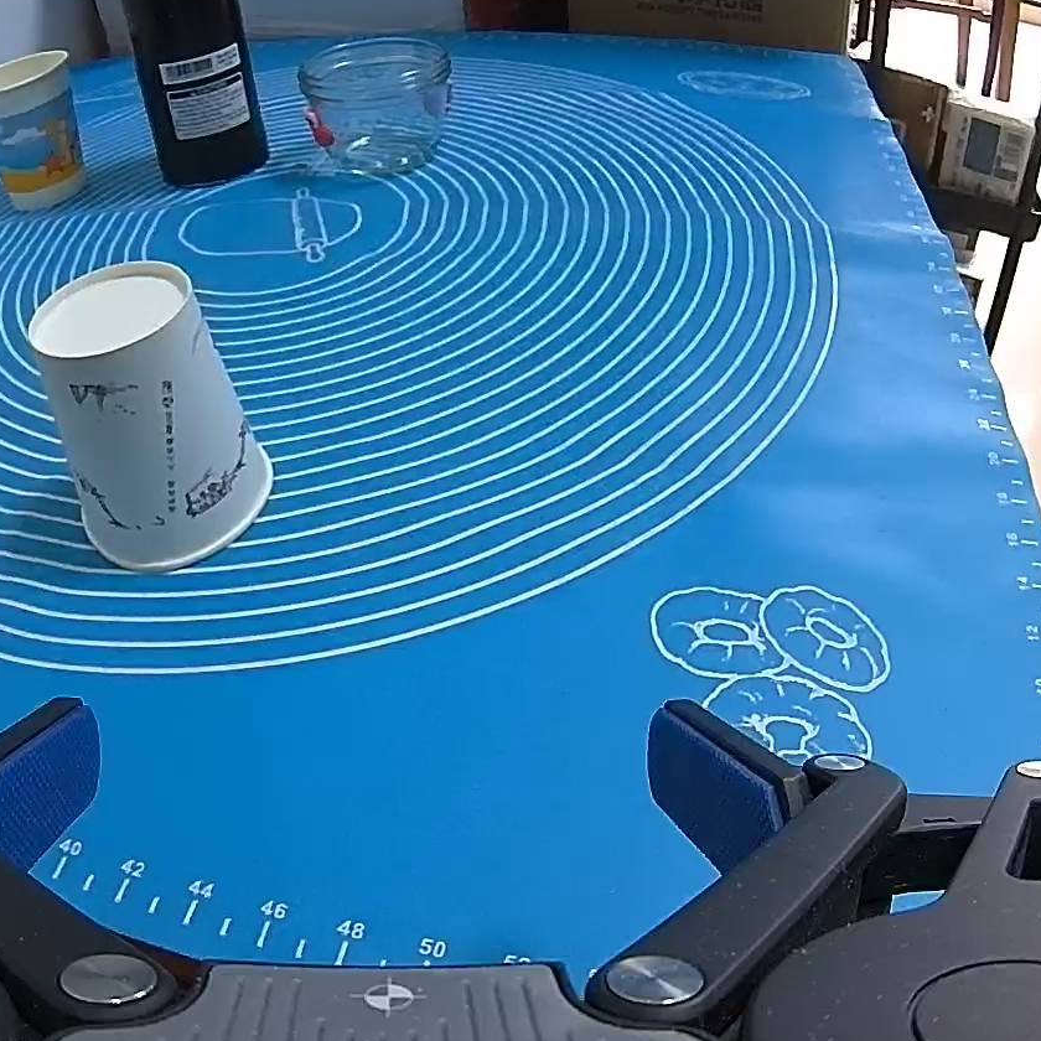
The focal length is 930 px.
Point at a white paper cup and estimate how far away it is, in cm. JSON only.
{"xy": [167, 462], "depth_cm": 27.0}
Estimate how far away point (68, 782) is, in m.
0.12
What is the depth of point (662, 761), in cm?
13.2
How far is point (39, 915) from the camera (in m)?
0.06
